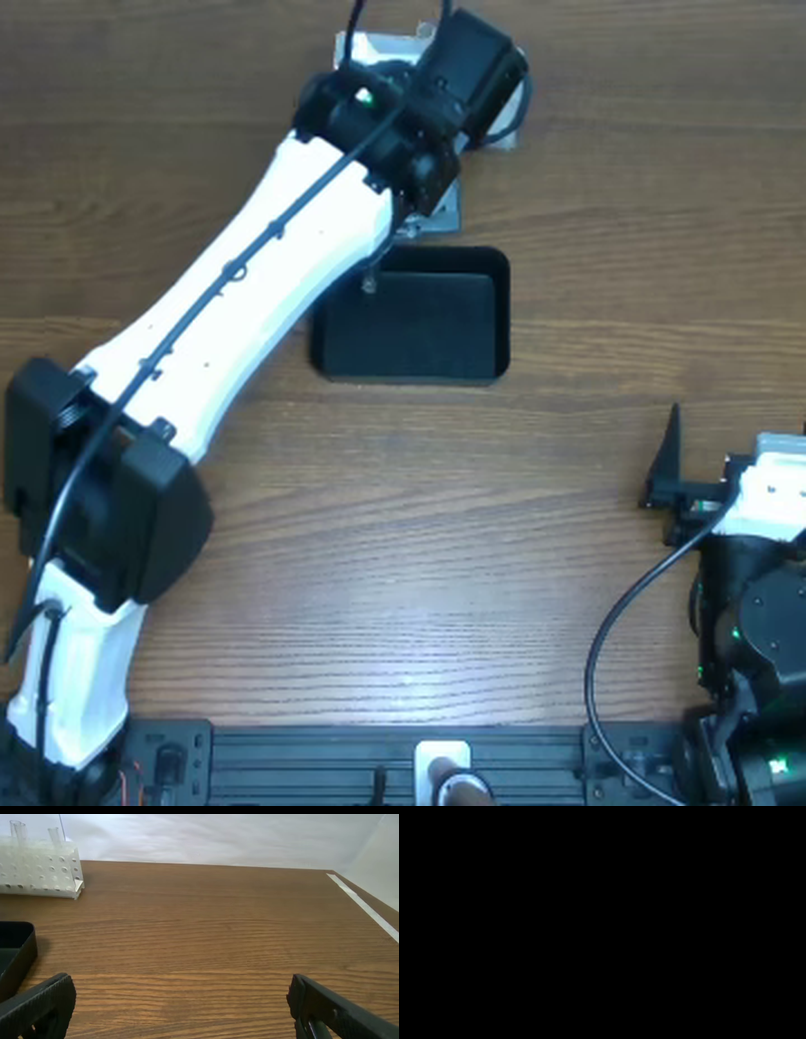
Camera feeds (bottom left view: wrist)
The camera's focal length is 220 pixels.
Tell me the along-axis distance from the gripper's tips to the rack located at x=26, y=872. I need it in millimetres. About 291 mm along the axis.
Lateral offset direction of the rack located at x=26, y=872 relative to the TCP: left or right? Hmm, left.
